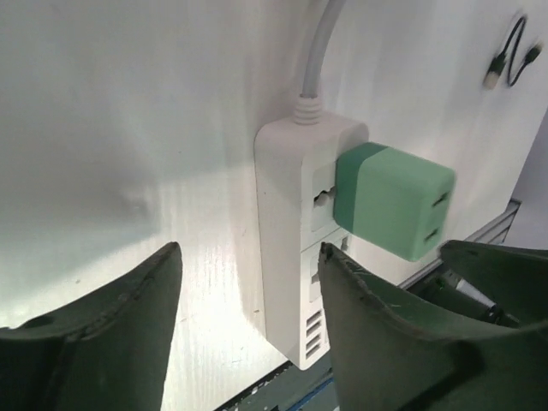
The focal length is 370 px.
### Is the green plug's width under 70 mm? True or false?
true

### how far away is the green plug @ (x=394, y=187) from the white power strip @ (x=298, y=150)
Use millimeters. Just the number.
43

